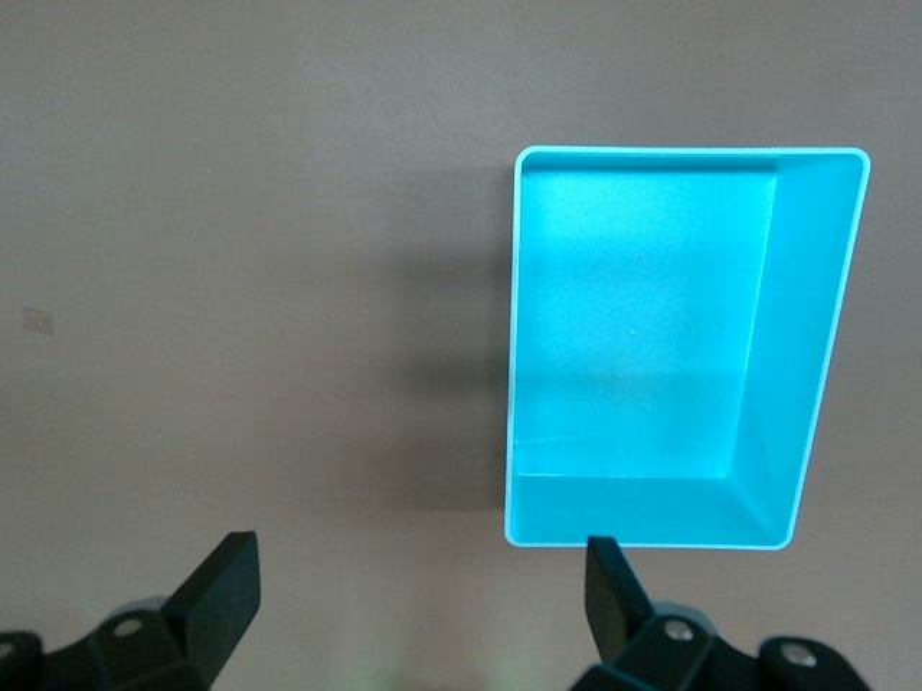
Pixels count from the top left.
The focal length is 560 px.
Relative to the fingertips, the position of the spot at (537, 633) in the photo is lower.
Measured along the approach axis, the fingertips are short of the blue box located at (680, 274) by 34.6 cm.
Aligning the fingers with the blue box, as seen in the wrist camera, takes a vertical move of 8.6 cm up.
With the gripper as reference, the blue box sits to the right.
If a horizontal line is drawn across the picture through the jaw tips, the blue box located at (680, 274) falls above it.
